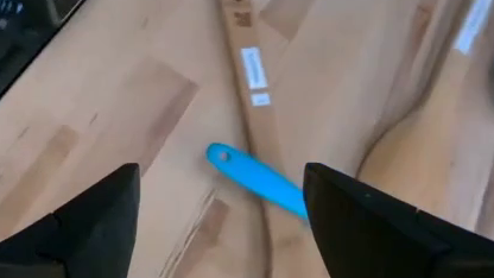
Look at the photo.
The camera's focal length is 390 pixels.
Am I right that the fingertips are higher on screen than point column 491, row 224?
Yes.
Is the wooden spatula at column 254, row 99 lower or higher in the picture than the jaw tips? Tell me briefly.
The wooden spatula at column 254, row 99 is higher in the picture.
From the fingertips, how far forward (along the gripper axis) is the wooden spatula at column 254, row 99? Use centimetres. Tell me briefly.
Around 14.1 cm forward.
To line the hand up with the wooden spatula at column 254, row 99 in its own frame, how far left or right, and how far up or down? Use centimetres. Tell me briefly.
Go 3.0 cm to the right and 2.5 cm down.
